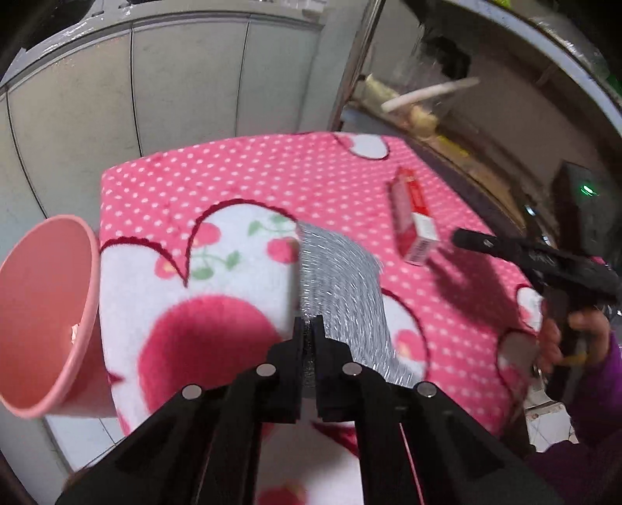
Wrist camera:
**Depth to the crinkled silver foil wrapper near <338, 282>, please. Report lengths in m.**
Estimated at 0.177 meters.

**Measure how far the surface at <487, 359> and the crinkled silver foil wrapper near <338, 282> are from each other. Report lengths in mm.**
Close to 177 millimeters.

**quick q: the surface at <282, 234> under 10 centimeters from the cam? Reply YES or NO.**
NO

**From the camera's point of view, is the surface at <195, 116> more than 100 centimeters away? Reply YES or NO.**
NO

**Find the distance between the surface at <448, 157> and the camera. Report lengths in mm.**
About 391 millimeters.

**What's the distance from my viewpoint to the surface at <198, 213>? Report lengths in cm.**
I'd say 20.7 centimeters.

